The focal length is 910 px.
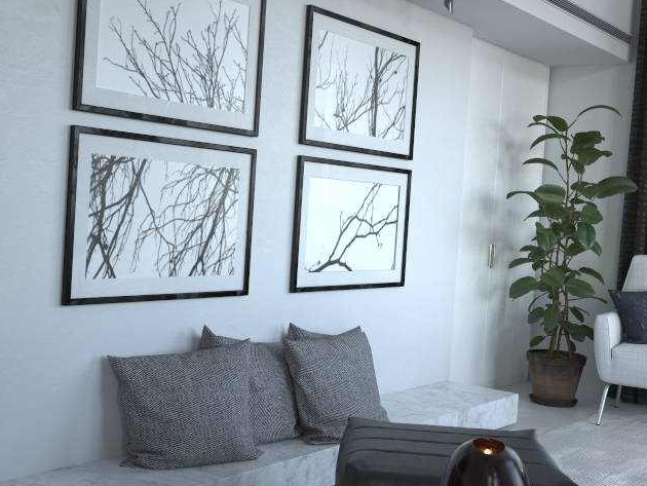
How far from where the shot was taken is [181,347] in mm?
3039

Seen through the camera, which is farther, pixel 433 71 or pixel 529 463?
pixel 433 71

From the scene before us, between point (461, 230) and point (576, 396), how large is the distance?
123cm

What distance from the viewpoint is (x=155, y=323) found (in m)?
2.94

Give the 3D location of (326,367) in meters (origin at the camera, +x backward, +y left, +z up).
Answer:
(-3.21, -0.01, -0.44)

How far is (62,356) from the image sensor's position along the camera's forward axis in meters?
2.66

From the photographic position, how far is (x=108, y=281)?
9.03ft

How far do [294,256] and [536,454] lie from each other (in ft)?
4.58

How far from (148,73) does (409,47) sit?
59.7 inches

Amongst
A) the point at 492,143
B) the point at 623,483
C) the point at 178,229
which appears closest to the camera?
the point at 178,229

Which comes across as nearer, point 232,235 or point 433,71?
point 232,235

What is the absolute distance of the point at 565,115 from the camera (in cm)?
538

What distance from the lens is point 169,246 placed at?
9.65ft

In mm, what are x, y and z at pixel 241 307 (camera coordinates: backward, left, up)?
(-3264, 293, -232)

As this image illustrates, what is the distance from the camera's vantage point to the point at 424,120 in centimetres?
416

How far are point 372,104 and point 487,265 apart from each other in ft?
5.09

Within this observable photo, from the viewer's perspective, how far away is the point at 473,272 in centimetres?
487

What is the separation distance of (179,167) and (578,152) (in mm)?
2568

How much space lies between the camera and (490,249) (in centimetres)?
498

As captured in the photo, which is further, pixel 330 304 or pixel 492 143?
pixel 492 143

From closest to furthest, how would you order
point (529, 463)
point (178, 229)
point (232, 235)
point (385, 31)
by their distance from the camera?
point (529, 463) → point (178, 229) → point (232, 235) → point (385, 31)

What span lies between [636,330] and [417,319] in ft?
3.69

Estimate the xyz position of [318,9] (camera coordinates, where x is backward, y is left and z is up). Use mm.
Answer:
(-3452, 18, 885)
